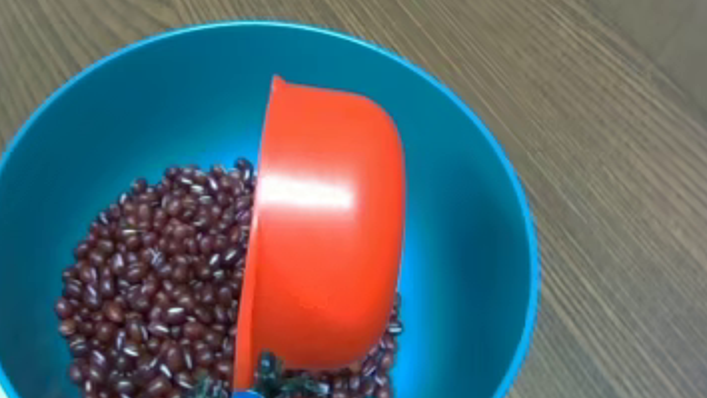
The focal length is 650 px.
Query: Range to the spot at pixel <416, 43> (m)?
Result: 0.395 m.
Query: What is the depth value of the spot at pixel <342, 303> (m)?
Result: 0.124 m.
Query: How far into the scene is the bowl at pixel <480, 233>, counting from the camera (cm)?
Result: 22.4 cm.
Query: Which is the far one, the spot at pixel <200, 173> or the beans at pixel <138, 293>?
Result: The spot at pixel <200, 173>.
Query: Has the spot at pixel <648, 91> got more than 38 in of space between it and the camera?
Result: Nope.
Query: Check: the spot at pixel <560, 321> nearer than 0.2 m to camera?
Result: Nope.
